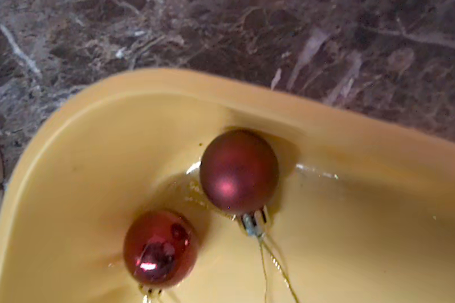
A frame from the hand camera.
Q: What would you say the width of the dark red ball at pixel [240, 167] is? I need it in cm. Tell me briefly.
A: I'd estimate 2.7 centimeters.
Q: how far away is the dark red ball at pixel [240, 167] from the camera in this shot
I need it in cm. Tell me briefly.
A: Looks like 12.9 centimeters.
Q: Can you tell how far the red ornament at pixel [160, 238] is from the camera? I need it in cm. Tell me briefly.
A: Maybe 14.1 centimeters.
